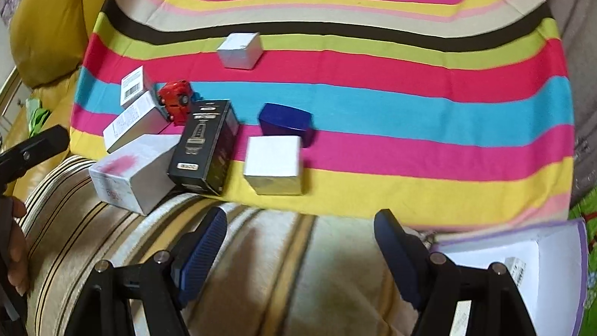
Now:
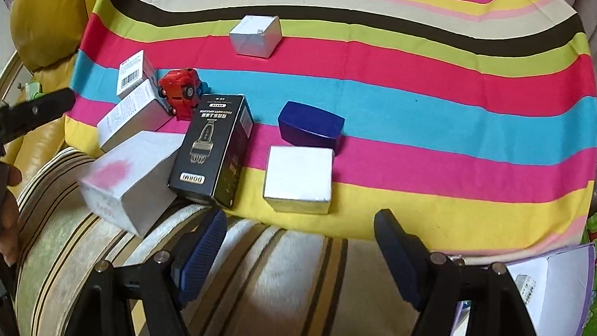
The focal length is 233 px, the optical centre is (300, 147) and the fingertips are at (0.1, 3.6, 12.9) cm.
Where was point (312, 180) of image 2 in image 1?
[283, 161]
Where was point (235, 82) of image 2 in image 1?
[223, 91]
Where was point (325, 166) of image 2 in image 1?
[293, 149]
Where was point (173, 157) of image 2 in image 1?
[172, 152]
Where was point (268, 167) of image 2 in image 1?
[248, 153]
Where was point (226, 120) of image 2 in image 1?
[215, 120]
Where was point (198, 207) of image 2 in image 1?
[193, 194]
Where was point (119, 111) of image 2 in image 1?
[123, 118]
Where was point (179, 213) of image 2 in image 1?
[176, 198]
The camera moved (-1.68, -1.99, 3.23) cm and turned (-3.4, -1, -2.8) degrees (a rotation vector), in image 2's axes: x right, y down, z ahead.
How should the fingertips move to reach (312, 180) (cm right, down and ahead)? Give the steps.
Match in image 1: (283, 161)
Lens distortion: small
Without the rotation = (283, 161) rotated by (3.4, 1, 2.8) degrees = (287, 146)
Disparity in y = 146 - 180 = -34 px
Pixels from centre = 146 - 147 = -1 px
Depth = (focal length * move down - pixels from centre * move ahead) / disparity = (233 * (-1.99) - (-1) * 3.23) / (-34) = (-463.67 - (-3.23)) / (-34) = -460.44 / (-34) = 13.5 cm
Right of the camera = (x - centre x) * depth / focal length = (312 - 300) * 13.5 / 233 = 0.7 cm
Down from the camera = (y - centre y) * depth / focal length = (180 - 147) * 13.5 / 233 = 1.9 cm
Offset = (right, down, depth) - fingertips = (0.7, 1.9, 13.5) - (0.1, 3.6, 12.9) = (0.6, -1.7, 0.6) cm
Between the fingers? maybe
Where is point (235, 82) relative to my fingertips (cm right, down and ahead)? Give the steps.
Match in image 1: (223, 91)
Lens distortion: small
Without the rotation = (223, 91) rotated by (3.4, 1, 2.8) degrees = (229, 73)
Disparity in y = 73 - 82 = -9 px, too small to triangulate
Depth by eye: about 23.5 cm
Right of the camera: about -7.0 cm
Down from the camera: about -6.9 cm
Offset = (right, down, depth) - fingertips = (-7.0, -6.9, 23.5) - (0.1, 3.6, 12.9) = (-7.1, -10.5, 10.6) cm
Between the fingers? no
